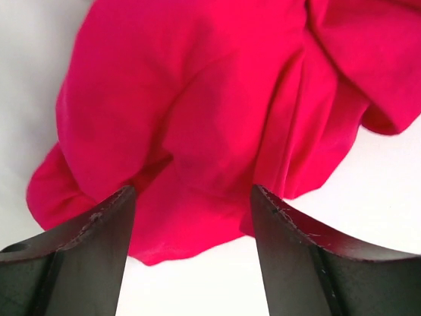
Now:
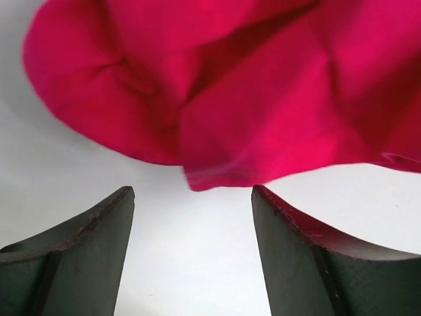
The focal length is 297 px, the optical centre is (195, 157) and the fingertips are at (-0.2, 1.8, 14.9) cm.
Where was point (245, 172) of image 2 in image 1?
[175, 250]
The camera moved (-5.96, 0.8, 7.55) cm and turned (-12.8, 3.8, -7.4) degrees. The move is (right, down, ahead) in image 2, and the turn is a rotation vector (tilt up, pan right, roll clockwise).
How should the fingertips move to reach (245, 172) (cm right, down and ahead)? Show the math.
In image 1: (175, 250)
Lens distortion: small
With the camera's turn undone = (175, 250) rotated by (12.8, -3.8, 7.4) degrees = (149, 177)
Parallax in x = 149 - 245 = -96 px
Pixels from centre = 149 - 195 = -46 px
Depth = (focal length * move right - pixels from centre * move ahead) / parallax = (297 * (-5.96) - (-46) * 7.55) / (-96) = (-1770.12 - (-347.3)) / (-96) = -1422.82 / (-96) = 14.8 cm
Right of the camera = (x - centre x) * depth / focal length = (245 - 195) * 14.8 / 297 = 2.5 cm
Down from the camera = (y - centre y) * depth / focal length = (172 - 157) * 14.8 / 297 = 0.7 cm
From the fingertips = (right, down, depth) - fingertips = (2.5, 0.7, 14.8) - (-0.2, 1.8, 14.9) = (2.7, -1.1, -0.1) cm
Would closing now pinch that exact spot? maybe
